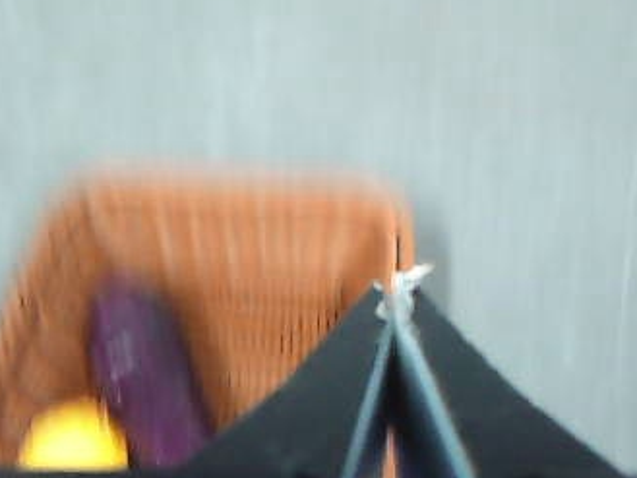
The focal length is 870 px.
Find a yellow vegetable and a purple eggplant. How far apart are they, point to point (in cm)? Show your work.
Yellow vegetable: at (72, 438), depth ≈ 37.9 cm
Purple eggplant: at (142, 366), depth ≈ 40.7 cm
Gap in the image plane ≈ 3.2 cm
Depth gap = 40.7 − 37.9 = 2.8 cm
Total distance = √(gap in the image plane² + depth gap²) = √(3.2² + 2.8²) = 4.3 cm
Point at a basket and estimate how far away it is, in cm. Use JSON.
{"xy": [258, 264], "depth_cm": 48.6}
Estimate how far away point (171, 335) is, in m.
0.421
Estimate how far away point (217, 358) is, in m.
0.459
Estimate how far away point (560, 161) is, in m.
0.559
